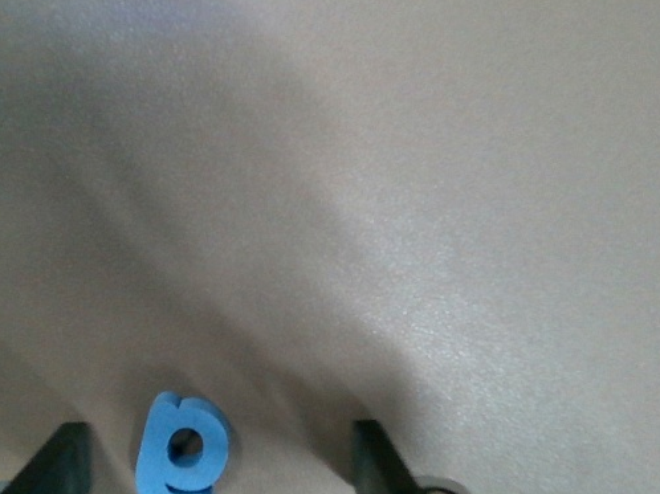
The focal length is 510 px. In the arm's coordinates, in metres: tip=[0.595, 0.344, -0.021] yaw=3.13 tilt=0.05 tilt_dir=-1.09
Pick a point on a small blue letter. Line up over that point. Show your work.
Small blue letter: pixel (183, 458)
Where the gripper would land: (222, 430)
Gap right in the picture ≈ -0.009 m
Gap up in the picture ≈ 0.002 m
Picture right, in the arm's axes = (cos(yaw), sin(yaw)) = (cos(3.13), sin(3.13)) = (-1.000, 0.012)
Picture up, in the arm's axes = (-sin(yaw), cos(yaw)) = (-0.012, -1.000)
Move = gap right × picture right + gap up × picture up = -0.009 × (-1.000, 0.012) + 0.002 × (-0.012, -1.000) = (0.009, -0.002) m
New position = tip + move = (0.595, 0.344) + (0.009, -0.002) = (0.604, 0.342) m
Distance to move = √(0.009² + (-0.002)²) = 0.009 m
Lined up before moving (within 0.02 m)? 0.009 < 0.02, so yes
